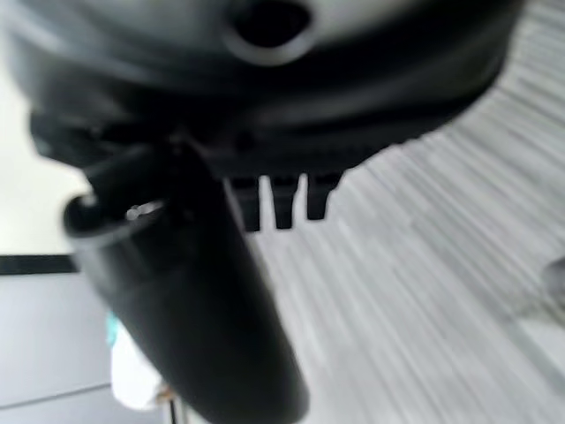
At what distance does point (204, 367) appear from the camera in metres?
0.070

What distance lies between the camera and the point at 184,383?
0.071 meters

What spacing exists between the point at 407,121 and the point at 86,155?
2.96 inches

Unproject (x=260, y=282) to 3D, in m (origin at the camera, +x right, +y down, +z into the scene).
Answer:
(-0.006, 0.018, 0.079)

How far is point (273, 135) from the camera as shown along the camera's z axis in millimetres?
62

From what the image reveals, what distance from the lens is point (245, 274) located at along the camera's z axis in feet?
0.238

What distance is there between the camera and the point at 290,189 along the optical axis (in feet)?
0.448

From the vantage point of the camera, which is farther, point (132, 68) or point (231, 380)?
point (231, 380)

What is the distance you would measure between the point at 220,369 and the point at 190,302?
2.2cm

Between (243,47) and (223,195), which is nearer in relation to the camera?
(243,47)

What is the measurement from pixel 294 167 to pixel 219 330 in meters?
0.049

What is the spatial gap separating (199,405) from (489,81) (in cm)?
11.2

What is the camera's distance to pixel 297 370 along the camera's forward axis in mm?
95

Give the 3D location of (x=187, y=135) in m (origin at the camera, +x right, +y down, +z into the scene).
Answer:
(-0.021, -0.019, 0.059)

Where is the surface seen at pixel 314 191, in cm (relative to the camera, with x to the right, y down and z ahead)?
(1.9, -1.7, 14.9)

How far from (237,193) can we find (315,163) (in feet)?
0.183

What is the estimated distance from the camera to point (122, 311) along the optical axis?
6.3 centimetres

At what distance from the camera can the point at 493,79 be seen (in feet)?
0.209

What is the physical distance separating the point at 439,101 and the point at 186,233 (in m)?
0.066

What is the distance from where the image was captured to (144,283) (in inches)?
2.38

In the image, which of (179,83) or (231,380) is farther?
(231,380)
